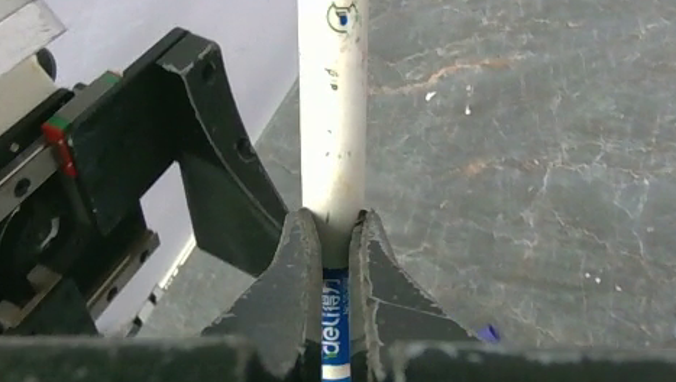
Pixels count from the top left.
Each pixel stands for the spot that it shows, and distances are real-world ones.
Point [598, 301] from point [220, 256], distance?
approximately 0.247 metres
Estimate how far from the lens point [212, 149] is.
approximately 0.221 metres
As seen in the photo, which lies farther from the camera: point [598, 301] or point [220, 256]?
point [598, 301]
